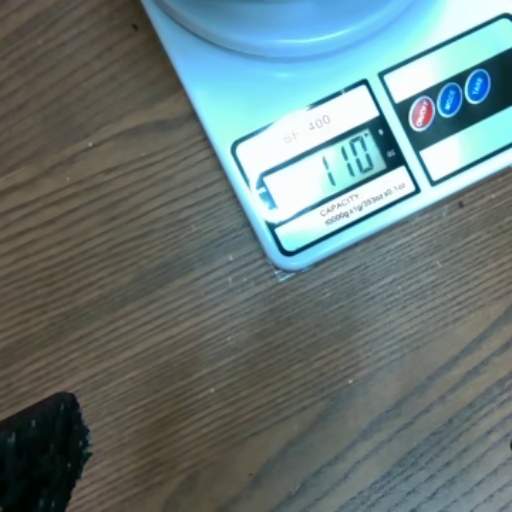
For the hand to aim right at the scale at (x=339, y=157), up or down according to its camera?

Up.

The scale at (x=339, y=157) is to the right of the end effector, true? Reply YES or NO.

YES.

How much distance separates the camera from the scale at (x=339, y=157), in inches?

8.0 in.

